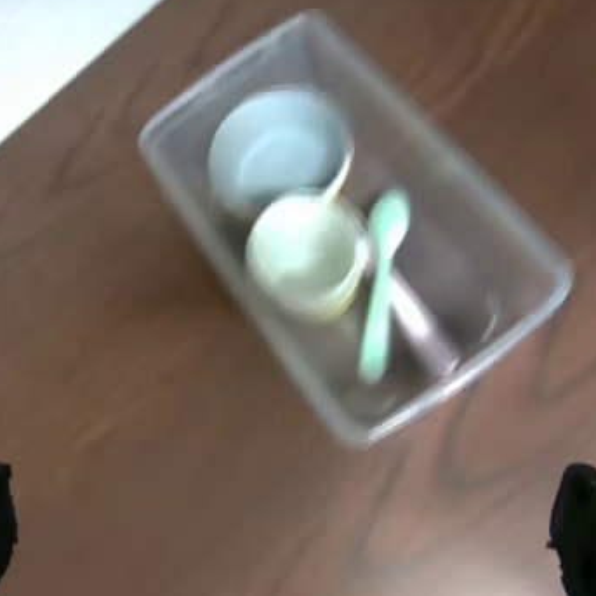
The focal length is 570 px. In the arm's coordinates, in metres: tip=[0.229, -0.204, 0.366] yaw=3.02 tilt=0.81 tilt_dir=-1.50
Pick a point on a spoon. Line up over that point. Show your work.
Spoon: at (388, 221)
Going straight down, the gripper lands at: (369, 491)
Offset right in the picture ≈ 0.028 m
Offset up in the picture ≈ 0.224 m
Picture right, in the arm's axes = (cos(yaw), sin(yaw)) = (cos(3.02), sin(3.02)) = (-0.993, 0.121)
Picture up, in the arm's axes = (-sin(yaw), cos(yaw)) = (-0.121, -0.993)
Move = offset right · picture right + offset up · picture up = 0.028 · (-0.993, 0.121) + 0.224 · (-0.121, -0.993) = (-0.055, -0.219) m
New position = tip + move = (0.229, -0.204) + (-0.055, -0.219) = (0.174, -0.423) m
Distance to move = √((-0.055)² + (-0.219)²) = 0.226 m
Lined up to begin with (within 0.02 m)? 0.226 ≥ 0.02, so no
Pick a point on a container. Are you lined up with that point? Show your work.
Container: at (485, 270)
Going straight down, the gripper lands at: (369, 491)
Offset right in the picture ≈ 0.106 m
Offset up in the picture ≈ 0.178 m
Picture right, in the arm's axes = (cos(yaw), sin(yaw)) = (cos(3.02), sin(3.02)) = (-0.993, 0.121)
Picture up, in the arm's axes = (-sin(yaw), cos(yaw)) = (-0.121, -0.993)
Move = offset right · picture right + offset up · picture up = 0.106 · (-0.993, 0.121) + 0.178 · (-0.121, -0.993) = (-0.127, -0.164) m
New position = tip + move = (0.229, -0.204) + (-0.127, -0.164) = (0.102, -0.368) m
Distance to move = √((-0.127)² + (-0.164)²) = 0.207 m
Lined up (within 0.02 m)? 0.207 ≥ 0.02, so no
